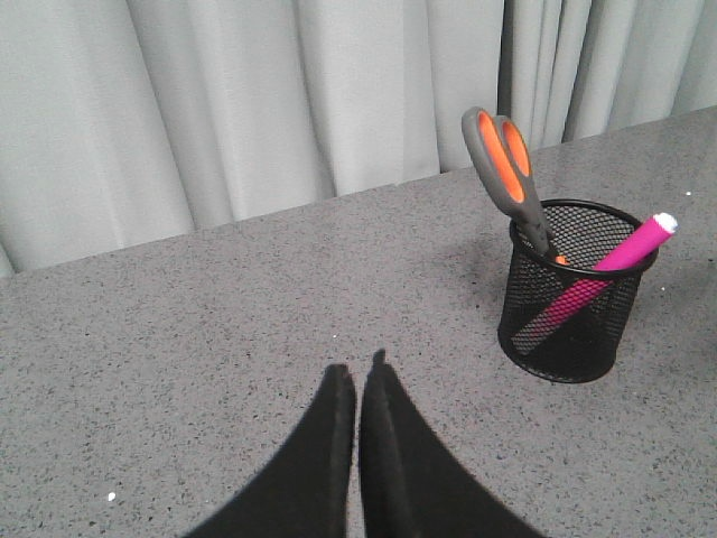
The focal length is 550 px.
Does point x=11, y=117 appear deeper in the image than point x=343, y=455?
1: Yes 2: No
1
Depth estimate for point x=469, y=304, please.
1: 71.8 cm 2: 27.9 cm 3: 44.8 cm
3
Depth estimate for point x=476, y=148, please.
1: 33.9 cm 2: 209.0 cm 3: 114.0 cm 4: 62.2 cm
1
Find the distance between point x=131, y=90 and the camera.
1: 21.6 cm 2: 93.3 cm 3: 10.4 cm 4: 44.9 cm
4
